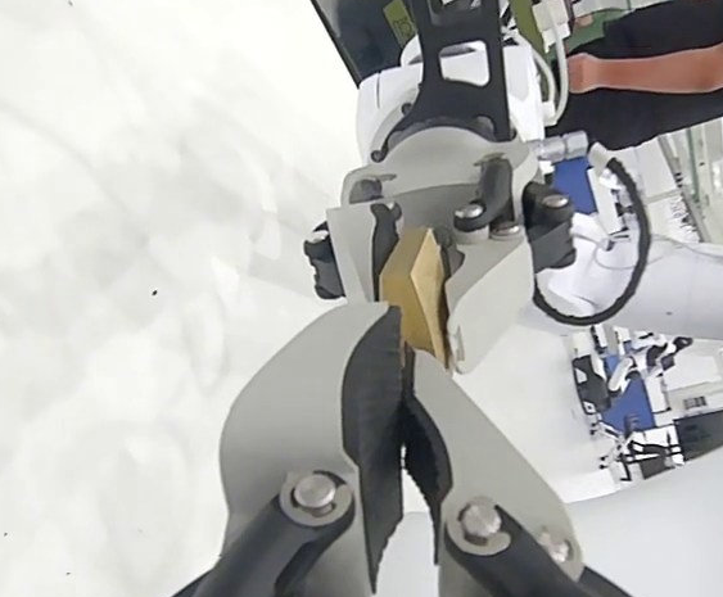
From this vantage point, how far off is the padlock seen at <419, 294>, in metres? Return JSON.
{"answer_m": 0.137}
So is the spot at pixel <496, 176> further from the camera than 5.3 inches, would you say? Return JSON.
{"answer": true}
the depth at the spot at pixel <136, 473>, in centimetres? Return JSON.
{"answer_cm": 27.4}
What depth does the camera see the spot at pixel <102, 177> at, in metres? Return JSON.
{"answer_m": 0.315}
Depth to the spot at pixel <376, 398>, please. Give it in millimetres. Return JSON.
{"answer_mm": 110}
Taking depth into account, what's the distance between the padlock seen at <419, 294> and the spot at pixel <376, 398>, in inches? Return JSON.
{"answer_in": 1.4}
